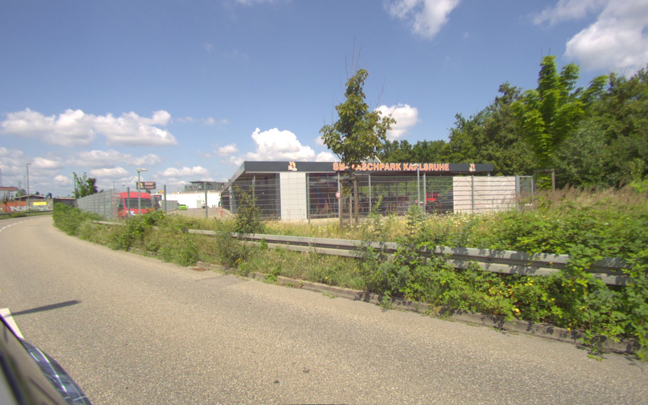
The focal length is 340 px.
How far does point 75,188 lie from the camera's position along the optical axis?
46.9 metres

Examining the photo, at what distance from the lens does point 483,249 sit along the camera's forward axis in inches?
188

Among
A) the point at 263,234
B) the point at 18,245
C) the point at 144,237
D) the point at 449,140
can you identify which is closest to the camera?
the point at 263,234

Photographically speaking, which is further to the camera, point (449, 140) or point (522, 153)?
point (449, 140)

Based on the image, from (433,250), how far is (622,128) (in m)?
29.1

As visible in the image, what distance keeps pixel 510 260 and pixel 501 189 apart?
1233 centimetres

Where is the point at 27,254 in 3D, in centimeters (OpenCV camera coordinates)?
(-1004, 178, 1158)

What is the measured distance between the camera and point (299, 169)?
22.0 metres

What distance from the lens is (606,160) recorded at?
71.0ft

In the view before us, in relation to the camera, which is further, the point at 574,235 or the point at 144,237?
the point at 144,237

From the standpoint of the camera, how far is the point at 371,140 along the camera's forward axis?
8716 millimetres

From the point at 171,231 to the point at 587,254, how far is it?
1002cm

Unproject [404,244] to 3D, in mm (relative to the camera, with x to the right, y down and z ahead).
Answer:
(1366, 664, 5379)

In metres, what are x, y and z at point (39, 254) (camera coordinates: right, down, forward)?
(-9.58, 1.78, 11.55)

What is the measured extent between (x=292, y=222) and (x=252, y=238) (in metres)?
3.45

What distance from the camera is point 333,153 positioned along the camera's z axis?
9509mm

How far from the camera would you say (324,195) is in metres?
12.8

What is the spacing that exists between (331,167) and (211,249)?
1500cm

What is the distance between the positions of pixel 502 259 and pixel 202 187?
518 inches

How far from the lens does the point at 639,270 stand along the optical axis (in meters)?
3.72

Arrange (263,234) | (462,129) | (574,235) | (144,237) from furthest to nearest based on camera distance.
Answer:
1. (462,129)
2. (144,237)
3. (263,234)
4. (574,235)

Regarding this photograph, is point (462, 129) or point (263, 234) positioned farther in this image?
point (462, 129)

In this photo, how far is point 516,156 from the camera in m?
29.5
